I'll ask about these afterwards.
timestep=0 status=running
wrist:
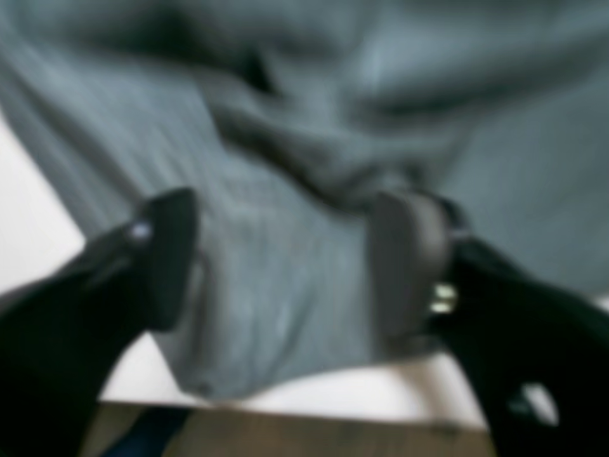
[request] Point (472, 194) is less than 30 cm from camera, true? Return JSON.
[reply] {"estimate": true}
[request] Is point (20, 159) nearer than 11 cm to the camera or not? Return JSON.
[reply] {"estimate": false}
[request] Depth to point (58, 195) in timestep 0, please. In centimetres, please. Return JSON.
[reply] {"estimate_cm": 13.7}
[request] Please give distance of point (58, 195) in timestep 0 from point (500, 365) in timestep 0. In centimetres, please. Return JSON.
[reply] {"estimate_cm": 16.1}
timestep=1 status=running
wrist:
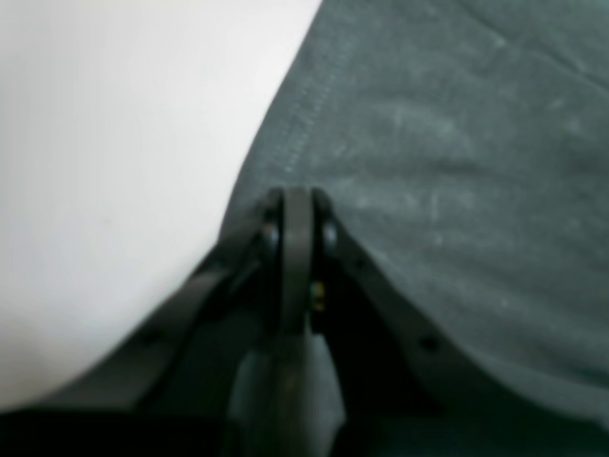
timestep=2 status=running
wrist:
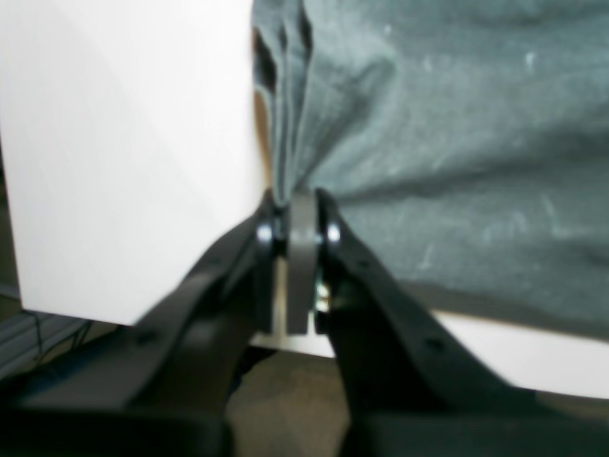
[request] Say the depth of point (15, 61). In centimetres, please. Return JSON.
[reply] {"estimate_cm": 17.0}
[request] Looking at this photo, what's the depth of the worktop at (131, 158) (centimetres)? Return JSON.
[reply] {"estimate_cm": 17.0}
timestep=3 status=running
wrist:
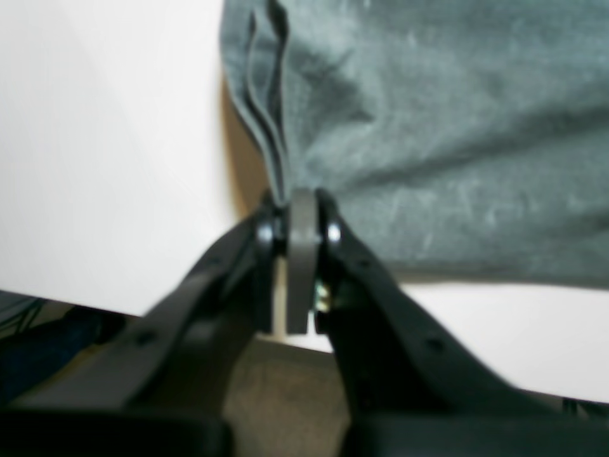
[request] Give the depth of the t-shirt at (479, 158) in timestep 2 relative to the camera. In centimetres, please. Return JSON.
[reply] {"estimate_cm": 14.0}
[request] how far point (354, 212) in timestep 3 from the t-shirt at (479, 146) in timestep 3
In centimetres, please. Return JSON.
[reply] {"estimate_cm": 5.1}
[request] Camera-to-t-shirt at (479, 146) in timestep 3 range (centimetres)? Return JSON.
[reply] {"estimate_cm": 12.9}
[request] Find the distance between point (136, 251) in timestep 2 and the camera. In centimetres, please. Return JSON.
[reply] {"estimate_cm": 18.0}
